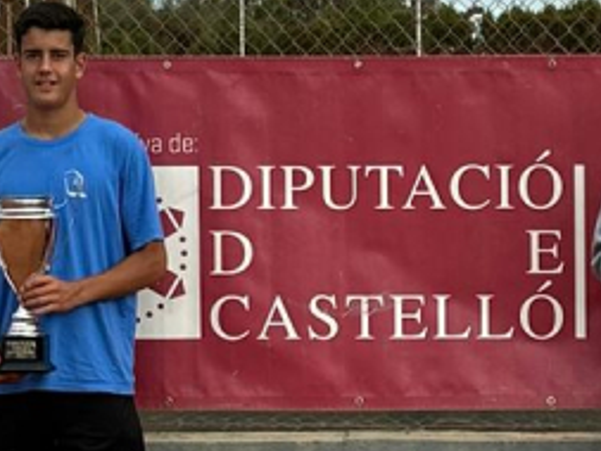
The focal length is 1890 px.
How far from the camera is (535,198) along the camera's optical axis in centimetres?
553

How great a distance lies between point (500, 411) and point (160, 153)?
1271mm

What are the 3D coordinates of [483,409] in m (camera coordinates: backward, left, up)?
(-5.56, -0.54, -0.54)

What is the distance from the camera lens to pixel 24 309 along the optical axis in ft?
16.6

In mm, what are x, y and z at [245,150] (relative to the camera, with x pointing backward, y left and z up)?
(-5624, 161, 222)

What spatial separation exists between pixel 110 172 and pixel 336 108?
0.79 meters

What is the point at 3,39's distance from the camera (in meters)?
5.73

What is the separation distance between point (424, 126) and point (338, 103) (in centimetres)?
26

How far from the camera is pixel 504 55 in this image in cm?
553

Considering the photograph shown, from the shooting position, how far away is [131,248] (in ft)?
17.0

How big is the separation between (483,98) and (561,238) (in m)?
0.47

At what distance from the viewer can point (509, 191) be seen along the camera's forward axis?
5543 millimetres

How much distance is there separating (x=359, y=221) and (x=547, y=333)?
64 cm

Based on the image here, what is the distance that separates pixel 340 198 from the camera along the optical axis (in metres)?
5.59

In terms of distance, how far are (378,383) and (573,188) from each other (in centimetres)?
81

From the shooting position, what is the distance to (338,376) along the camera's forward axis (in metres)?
5.60

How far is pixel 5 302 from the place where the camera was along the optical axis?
518 centimetres

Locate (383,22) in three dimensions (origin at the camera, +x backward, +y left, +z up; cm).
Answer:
(-558, -25, 60)
